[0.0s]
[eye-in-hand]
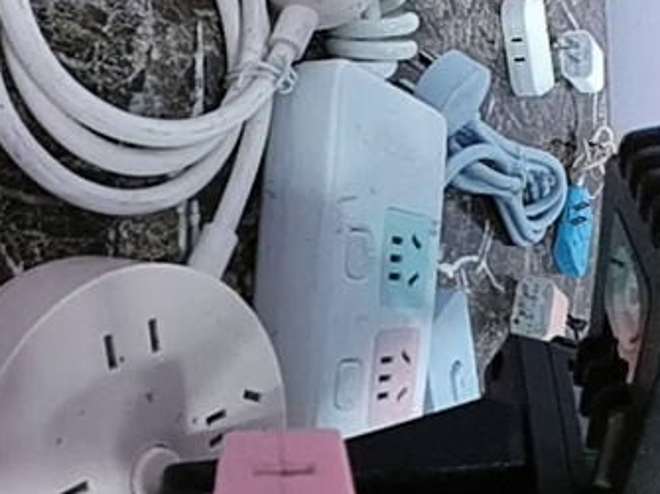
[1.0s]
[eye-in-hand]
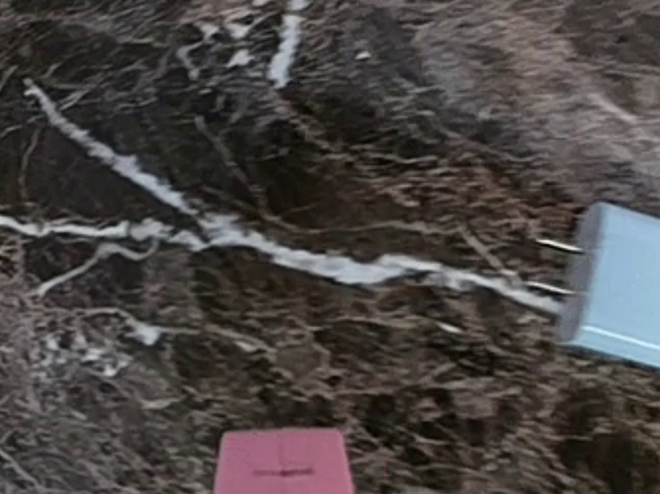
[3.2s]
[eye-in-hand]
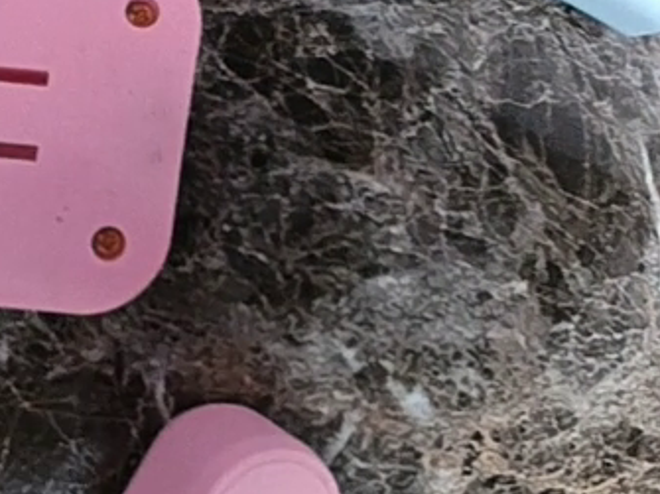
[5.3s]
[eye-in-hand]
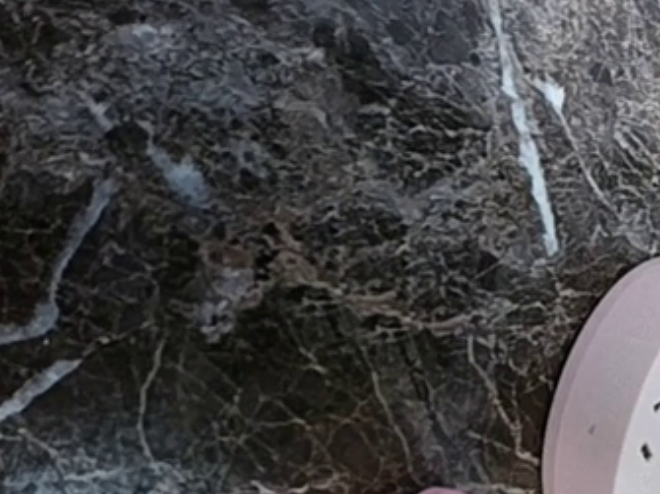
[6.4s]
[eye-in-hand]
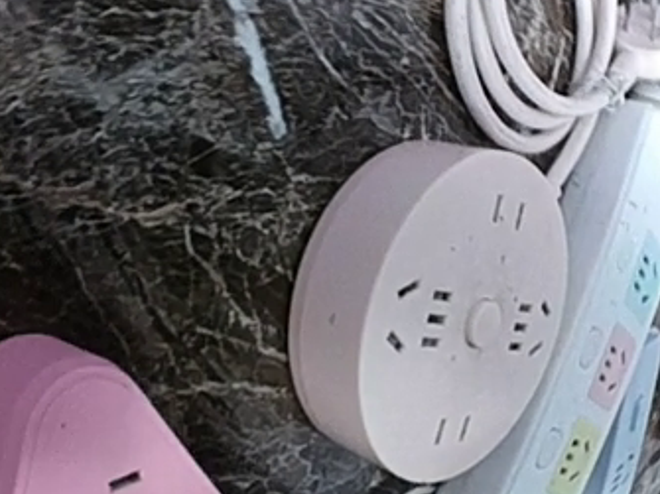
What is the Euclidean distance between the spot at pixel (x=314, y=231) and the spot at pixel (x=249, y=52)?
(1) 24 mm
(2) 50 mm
(2) 50 mm
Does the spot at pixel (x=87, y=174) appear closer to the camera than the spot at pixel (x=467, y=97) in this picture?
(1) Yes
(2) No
(1) Yes
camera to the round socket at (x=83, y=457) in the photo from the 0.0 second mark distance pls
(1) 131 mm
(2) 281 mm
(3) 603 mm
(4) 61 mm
(1) 131 mm
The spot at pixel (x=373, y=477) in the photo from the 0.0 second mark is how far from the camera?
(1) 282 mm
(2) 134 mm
(2) 134 mm
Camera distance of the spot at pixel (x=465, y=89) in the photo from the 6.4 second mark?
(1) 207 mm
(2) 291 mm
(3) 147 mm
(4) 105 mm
(1) 207 mm
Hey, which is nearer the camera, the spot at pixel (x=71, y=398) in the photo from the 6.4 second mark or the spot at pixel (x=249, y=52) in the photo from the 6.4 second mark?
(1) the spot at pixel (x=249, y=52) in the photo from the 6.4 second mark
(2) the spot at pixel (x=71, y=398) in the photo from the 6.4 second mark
(2) the spot at pixel (x=71, y=398) in the photo from the 6.4 second mark
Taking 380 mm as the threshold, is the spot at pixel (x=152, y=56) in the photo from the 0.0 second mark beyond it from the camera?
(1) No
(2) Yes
(1) No
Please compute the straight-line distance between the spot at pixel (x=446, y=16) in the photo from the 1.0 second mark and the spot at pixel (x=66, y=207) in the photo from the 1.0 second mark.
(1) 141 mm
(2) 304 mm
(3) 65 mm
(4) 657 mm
(1) 141 mm
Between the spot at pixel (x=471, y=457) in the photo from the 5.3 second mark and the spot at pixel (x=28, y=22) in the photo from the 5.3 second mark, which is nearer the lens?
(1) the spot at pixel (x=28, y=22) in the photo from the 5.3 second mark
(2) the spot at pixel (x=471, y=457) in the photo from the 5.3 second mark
(1) the spot at pixel (x=28, y=22) in the photo from the 5.3 second mark
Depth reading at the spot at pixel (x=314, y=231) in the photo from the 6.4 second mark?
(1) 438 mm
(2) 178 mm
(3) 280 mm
(2) 178 mm
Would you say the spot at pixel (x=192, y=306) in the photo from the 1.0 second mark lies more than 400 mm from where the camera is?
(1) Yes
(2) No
(2) No
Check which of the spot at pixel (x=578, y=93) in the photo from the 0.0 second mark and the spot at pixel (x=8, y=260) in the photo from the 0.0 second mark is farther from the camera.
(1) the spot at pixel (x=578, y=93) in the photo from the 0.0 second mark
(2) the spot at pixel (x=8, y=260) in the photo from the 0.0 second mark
(1) the spot at pixel (x=578, y=93) in the photo from the 0.0 second mark
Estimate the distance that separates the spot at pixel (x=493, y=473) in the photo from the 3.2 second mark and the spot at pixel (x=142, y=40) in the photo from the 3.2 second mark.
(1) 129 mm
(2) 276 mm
(1) 129 mm
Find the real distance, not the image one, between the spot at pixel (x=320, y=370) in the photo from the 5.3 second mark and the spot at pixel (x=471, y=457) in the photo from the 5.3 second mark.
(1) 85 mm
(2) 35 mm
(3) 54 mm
(3) 54 mm
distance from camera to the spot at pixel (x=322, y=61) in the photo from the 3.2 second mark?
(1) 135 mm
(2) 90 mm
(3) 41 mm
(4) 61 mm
(1) 135 mm
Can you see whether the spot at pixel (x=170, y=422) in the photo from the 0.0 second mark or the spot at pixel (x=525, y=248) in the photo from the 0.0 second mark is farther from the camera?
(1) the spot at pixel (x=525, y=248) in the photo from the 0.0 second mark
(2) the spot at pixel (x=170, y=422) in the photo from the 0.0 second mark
(1) the spot at pixel (x=525, y=248) in the photo from the 0.0 second mark
